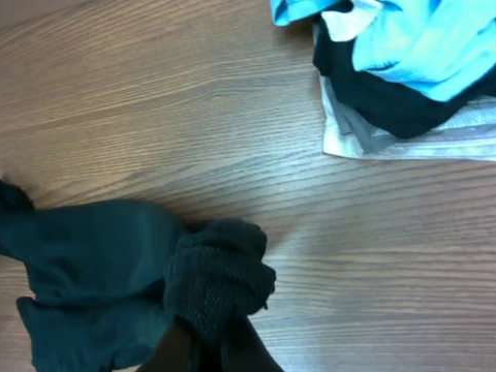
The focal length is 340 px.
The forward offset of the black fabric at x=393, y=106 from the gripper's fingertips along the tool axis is 0.198 metres.
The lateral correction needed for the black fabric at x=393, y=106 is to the right.
